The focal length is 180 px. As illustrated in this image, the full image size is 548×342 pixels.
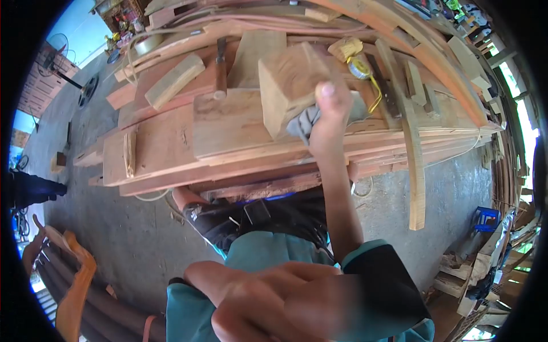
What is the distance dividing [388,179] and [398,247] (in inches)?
22.98

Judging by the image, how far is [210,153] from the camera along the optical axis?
36.8 cm

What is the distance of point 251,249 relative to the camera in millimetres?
263

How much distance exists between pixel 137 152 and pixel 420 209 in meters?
0.79

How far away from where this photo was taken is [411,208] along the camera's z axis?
0.36 metres

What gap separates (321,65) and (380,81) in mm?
428

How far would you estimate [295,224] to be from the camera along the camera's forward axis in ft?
1.38

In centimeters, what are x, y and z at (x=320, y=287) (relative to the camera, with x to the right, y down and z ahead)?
(2.3, 6.0, 7.9)

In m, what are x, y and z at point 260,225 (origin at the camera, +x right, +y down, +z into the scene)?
(-0.040, 0.112, 0.393)

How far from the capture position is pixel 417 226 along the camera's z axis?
34.7 cm

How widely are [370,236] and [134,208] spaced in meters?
1.71

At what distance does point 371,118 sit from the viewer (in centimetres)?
39.2

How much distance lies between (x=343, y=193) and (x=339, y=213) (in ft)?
0.13

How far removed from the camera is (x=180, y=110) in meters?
0.40

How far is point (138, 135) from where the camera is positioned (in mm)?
376

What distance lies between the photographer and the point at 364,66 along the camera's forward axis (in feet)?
1.19

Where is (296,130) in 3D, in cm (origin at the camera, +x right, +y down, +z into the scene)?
(2.0, -4.9, 18.0)
